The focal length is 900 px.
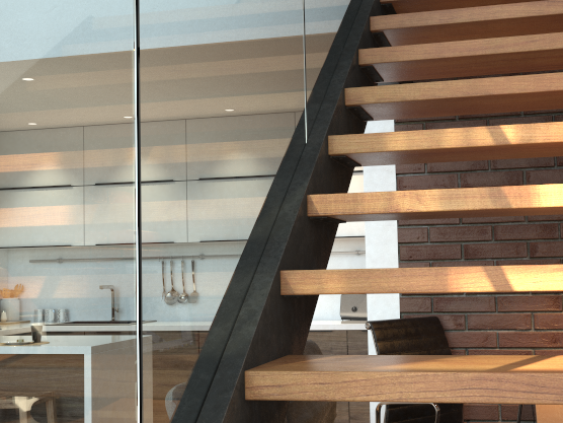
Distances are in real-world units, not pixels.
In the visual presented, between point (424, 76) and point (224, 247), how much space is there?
1613mm

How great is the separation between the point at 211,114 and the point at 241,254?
0.29 metres

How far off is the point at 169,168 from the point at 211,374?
14.9 inches

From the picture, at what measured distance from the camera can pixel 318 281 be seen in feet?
5.93

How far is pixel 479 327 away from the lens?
420cm

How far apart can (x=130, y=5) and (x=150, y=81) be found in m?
0.12

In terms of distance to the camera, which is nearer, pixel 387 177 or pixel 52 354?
pixel 52 354

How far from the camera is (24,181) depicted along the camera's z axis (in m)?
0.98

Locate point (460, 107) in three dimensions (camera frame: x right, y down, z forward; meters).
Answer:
(0.53, -0.31, 2.66)

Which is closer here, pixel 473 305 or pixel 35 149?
pixel 35 149

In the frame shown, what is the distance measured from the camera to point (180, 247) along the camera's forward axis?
4.67 feet

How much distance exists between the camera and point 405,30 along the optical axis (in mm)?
3108

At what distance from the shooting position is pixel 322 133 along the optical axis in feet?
7.63

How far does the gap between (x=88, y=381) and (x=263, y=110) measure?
94 centimetres

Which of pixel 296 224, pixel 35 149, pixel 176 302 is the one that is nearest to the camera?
pixel 35 149

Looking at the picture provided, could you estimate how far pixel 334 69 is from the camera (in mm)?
2691

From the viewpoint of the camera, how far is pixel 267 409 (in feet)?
5.60

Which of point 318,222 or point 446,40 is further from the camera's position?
point 446,40

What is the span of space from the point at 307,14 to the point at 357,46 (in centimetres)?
52

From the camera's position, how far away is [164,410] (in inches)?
52.6

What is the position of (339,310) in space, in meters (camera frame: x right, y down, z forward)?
(0.44, 0.75, 6.81)

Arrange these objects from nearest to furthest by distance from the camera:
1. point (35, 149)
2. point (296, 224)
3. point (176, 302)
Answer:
point (35, 149) → point (176, 302) → point (296, 224)

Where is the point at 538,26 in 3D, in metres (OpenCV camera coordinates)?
(0.89, -0.64, 3.09)
